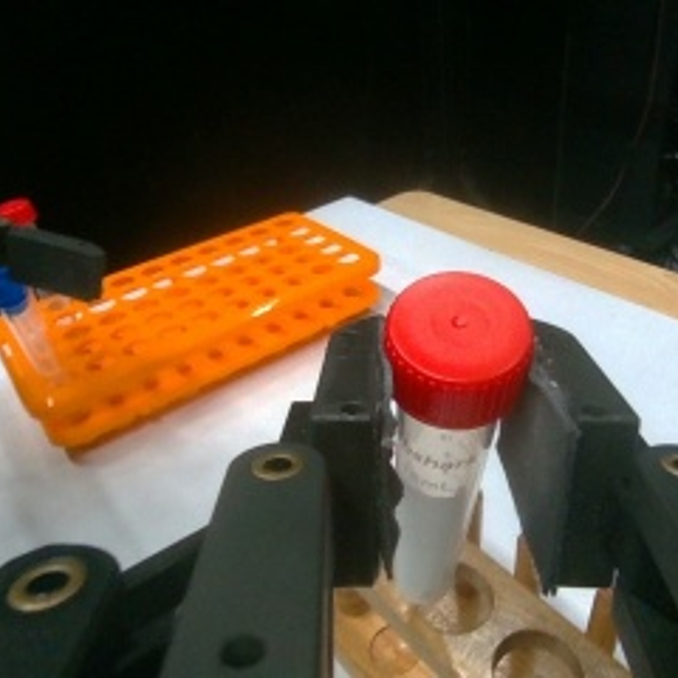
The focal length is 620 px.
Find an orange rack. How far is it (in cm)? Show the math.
Pixel: (201, 312)
Edge pixels: (21, 392), (358, 245)
Apparent size = √((358 - 21)² + (392 - 245)²) = 368 px
Real size ≈ 23.5 cm
Distance from the camera = focal length · real size / apparent size = 620 · 23.5 / 368 = 39.6 cm
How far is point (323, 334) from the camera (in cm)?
44.2
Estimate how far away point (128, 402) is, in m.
0.37
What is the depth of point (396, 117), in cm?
159.6
